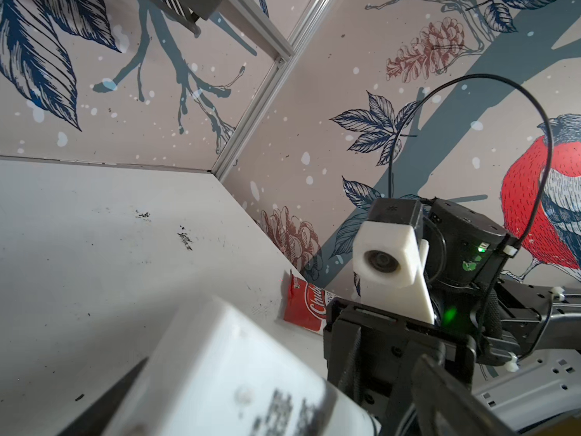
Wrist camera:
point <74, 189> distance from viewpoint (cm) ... 45.2
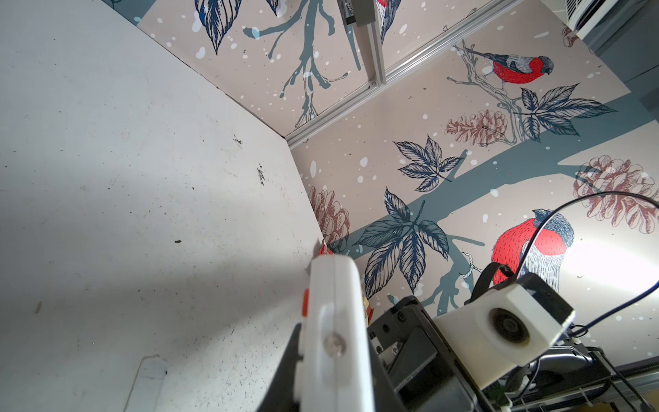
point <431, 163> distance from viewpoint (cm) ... 76.9
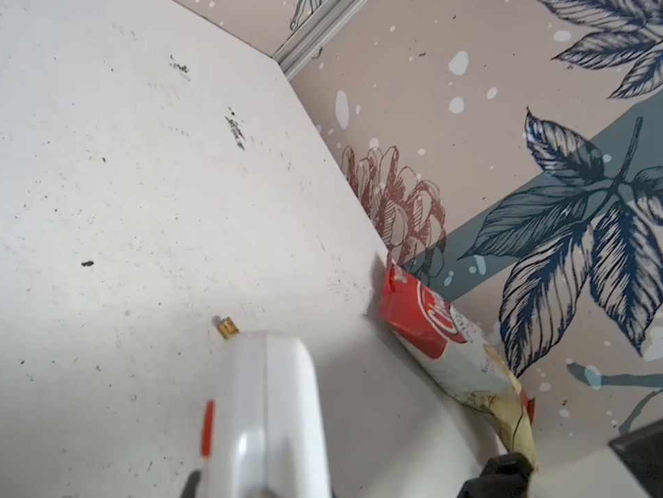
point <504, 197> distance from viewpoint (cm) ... 74.1
